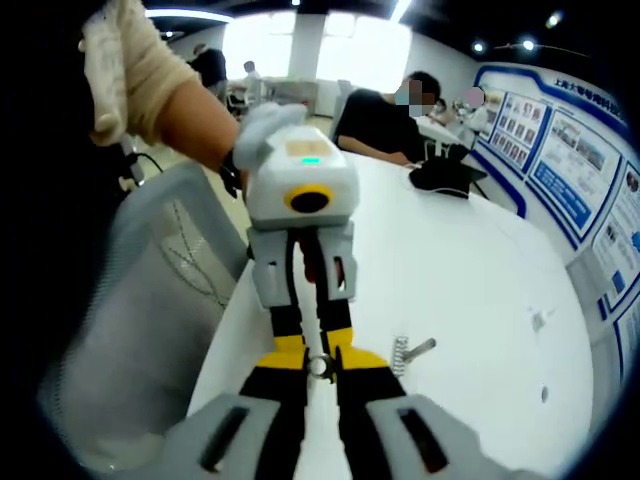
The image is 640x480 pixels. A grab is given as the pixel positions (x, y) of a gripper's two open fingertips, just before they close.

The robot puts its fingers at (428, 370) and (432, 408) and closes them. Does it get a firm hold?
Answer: No

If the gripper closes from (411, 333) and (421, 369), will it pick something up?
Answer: Yes

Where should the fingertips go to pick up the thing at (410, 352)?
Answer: [[409, 329], [426, 372]]

